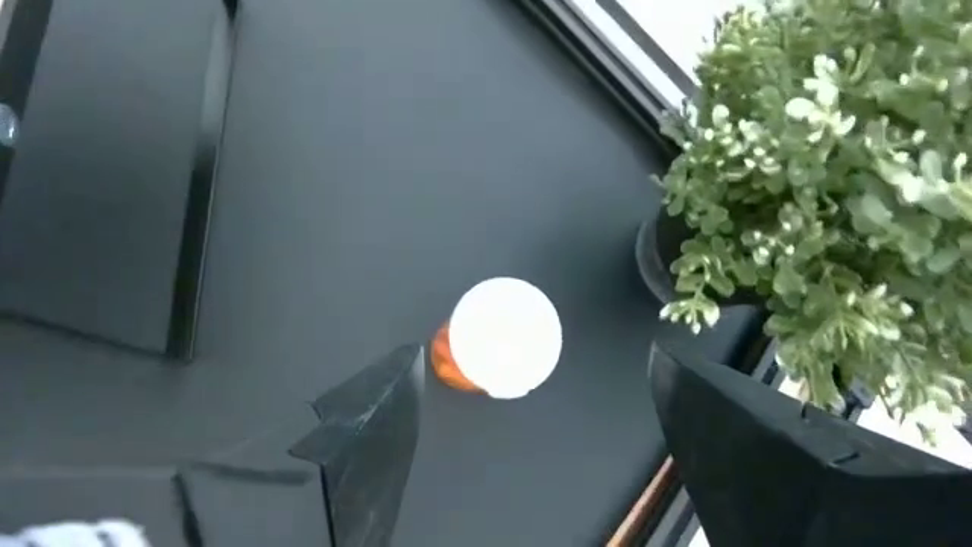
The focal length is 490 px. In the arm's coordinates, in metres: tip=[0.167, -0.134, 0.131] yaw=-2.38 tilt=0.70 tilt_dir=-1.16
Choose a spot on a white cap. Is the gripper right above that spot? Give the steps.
White cap: pixel (504, 324)
Spot straight below the gripper: (426, 395)
Error right in the image ~ 0.018 m
Error up in the image ~ 0.023 m
Image right, in the arm's axes = (cos(yaw), sin(yaw)) = (cos(-2.38), sin(-2.38)) = (-0.724, -0.690)
Image up, in the arm's axes = (-sin(yaw), cos(yaw)) = (0.690, -0.724)
Move = error right * image right + error up * image up = 0.018 * (-0.724, -0.690) + 0.023 * (0.690, -0.724) = (0.003, -0.029) m
New position = tip + move = (0.167, -0.134) + (0.003, -0.029) = (0.170, -0.163) m
Distance to move = sqrt(0.003**2 + (-0.029)**2) = 0.029 m
Lined up (within 0.02 m)? 0.029 >= 0.02, so no
